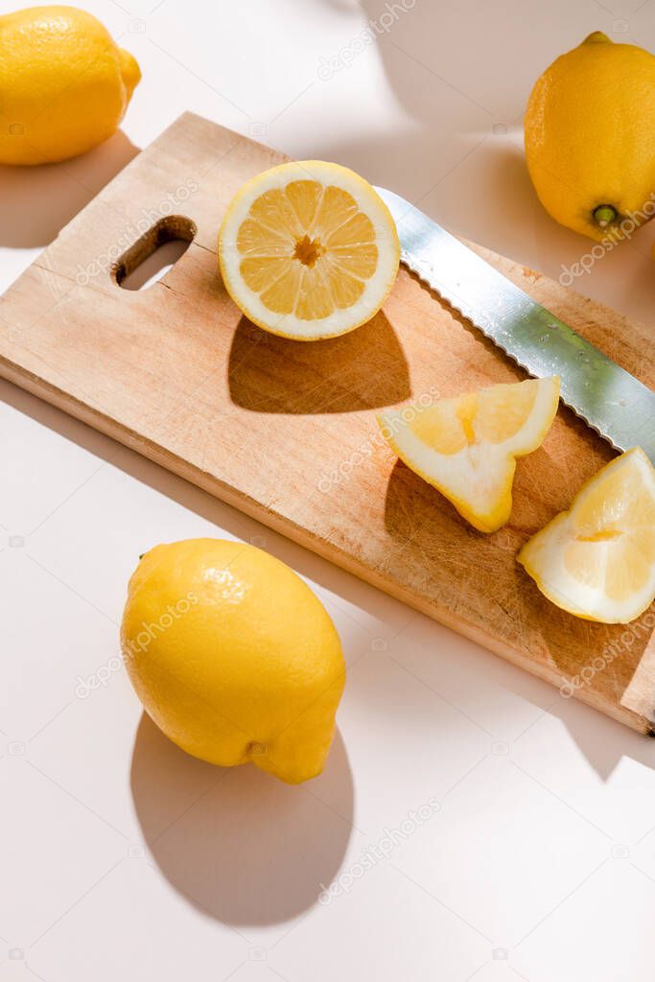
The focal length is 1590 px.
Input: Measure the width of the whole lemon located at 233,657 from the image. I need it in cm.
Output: 5.6 cm or so.
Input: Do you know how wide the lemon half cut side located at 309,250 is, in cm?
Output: 5.9 cm or so.
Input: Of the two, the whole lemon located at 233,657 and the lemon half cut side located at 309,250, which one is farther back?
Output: The lemon half cut side is the farther one.
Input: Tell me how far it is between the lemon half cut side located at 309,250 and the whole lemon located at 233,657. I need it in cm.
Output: It's about 15.0 cm.
